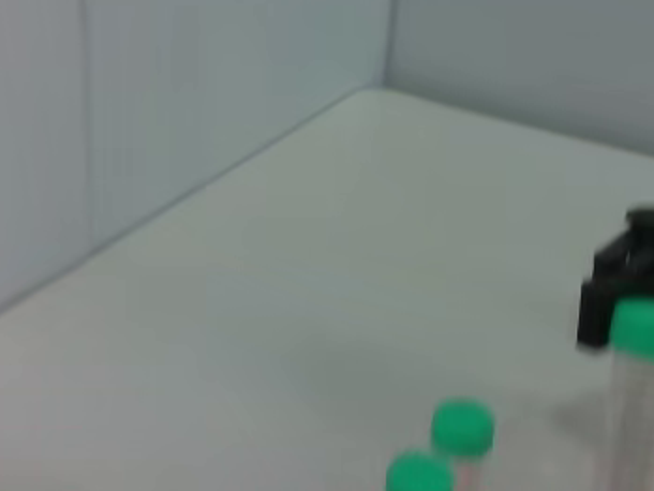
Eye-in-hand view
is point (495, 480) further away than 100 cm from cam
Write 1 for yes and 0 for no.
0
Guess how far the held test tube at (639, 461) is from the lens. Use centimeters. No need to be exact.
34 cm
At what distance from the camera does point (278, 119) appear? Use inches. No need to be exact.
32 in
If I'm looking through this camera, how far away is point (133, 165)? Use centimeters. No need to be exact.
68 cm
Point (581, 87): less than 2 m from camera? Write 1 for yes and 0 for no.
1
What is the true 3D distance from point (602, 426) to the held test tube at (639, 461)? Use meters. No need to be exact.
0.25 m
